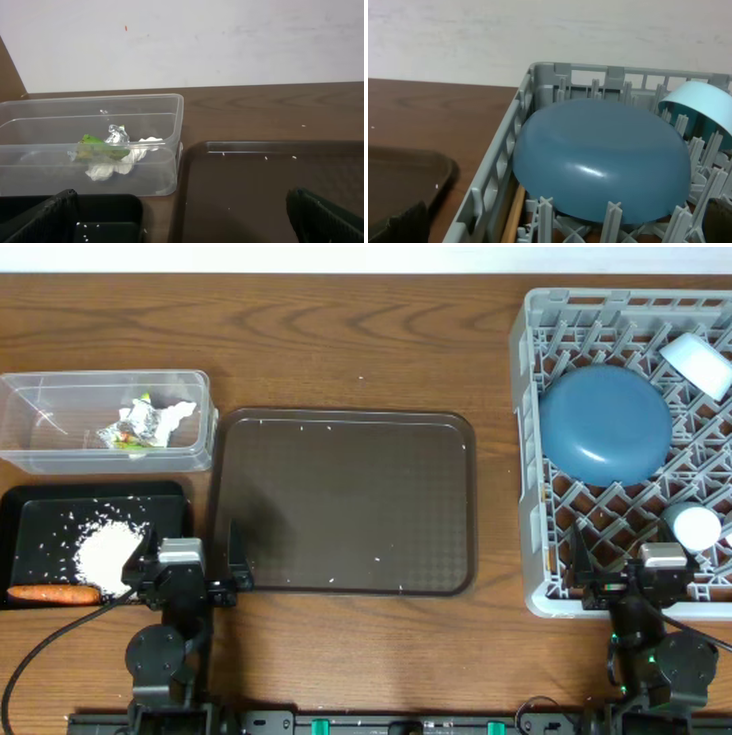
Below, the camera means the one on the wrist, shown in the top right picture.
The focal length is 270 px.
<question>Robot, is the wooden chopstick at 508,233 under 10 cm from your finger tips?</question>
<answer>No.</answer>
